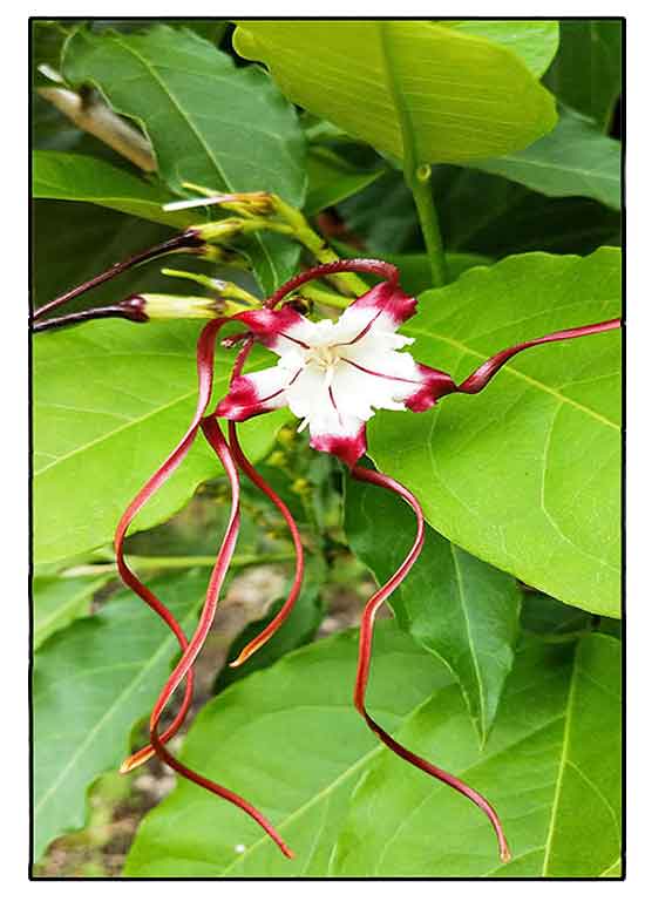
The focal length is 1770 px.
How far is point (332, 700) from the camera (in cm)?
47.6
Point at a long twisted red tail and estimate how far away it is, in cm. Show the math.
Location: (138, 505)
Endpoints: (131, 768), (205, 325)
Span in the image = √((205 - 131)² + (768 - 325)²) = 449 px
Actual span ≈ 9.3 cm
Distance = focal length · actual span / span in the image = 1770 · 9.3 / 449 = 36.7 cm
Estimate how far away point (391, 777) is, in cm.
43.4
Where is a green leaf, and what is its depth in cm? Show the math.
Location: (524, 425)
Endpoints: (510, 259), (542, 590)
Span in the image = √((542 - 510)² + (590 - 259)²) = 333 px
Actual span ≈ 7.2 cm
Distance = focal length · actual span / span in the image = 1770 · 7.2 / 333 = 38.3 cm
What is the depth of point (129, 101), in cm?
44.7
